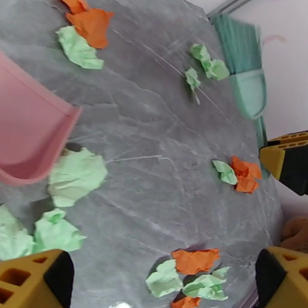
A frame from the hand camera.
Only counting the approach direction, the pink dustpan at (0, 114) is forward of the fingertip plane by 14 centimeters.
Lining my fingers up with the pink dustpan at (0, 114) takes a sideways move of 17 centimeters to the left.
